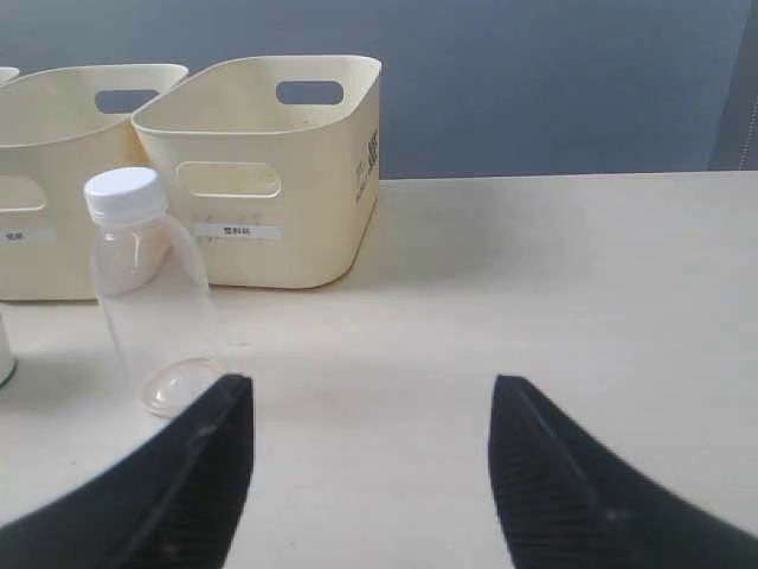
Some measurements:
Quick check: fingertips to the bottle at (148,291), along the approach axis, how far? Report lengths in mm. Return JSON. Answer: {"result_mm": 202}
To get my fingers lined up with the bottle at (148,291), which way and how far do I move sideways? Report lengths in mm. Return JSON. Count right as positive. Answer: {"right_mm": -125}
